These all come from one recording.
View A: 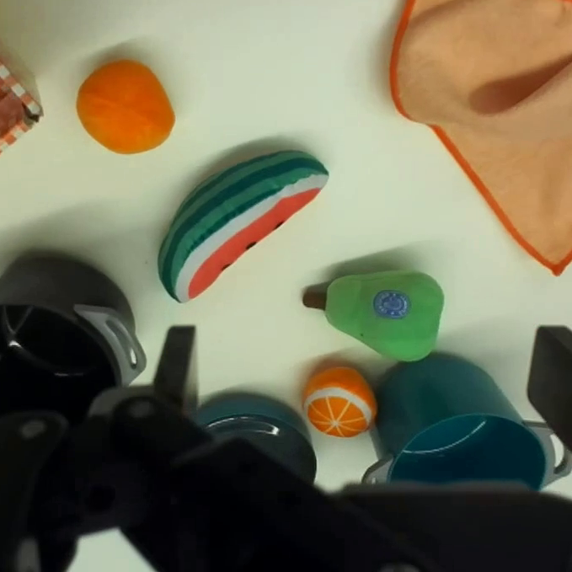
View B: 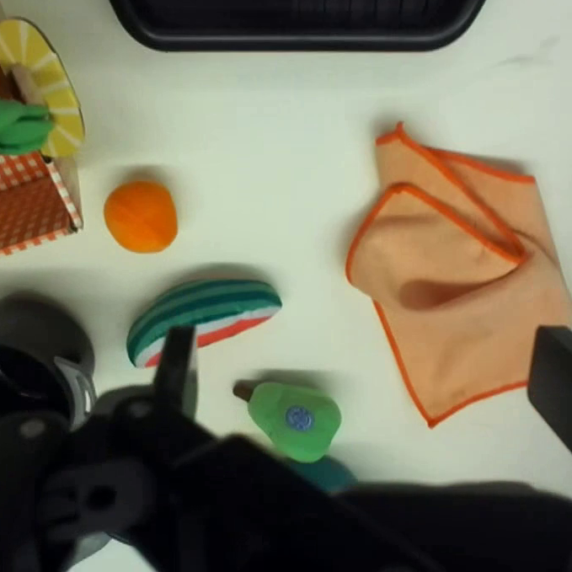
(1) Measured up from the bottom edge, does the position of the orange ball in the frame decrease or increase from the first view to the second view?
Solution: decrease
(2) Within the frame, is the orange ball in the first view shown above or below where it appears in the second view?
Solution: above
